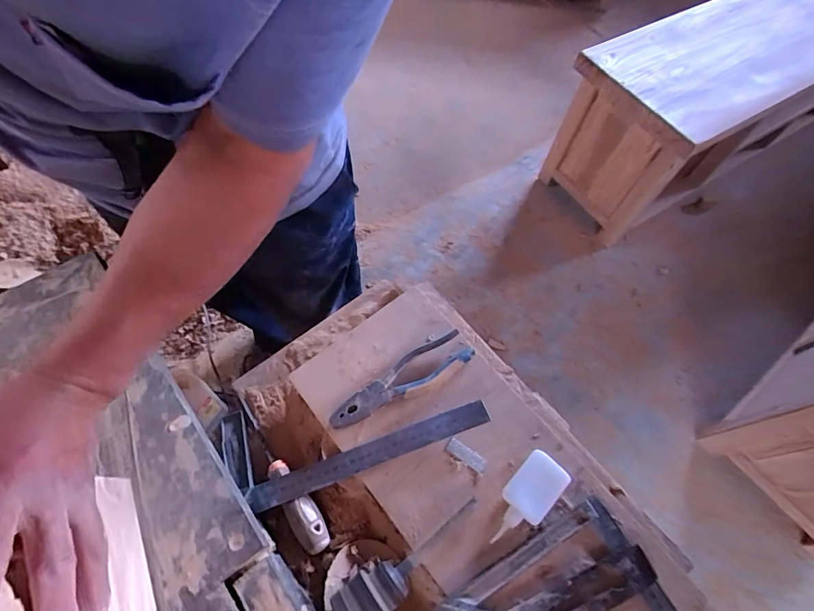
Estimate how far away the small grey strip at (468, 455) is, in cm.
49.0
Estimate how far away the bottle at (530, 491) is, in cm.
45.6
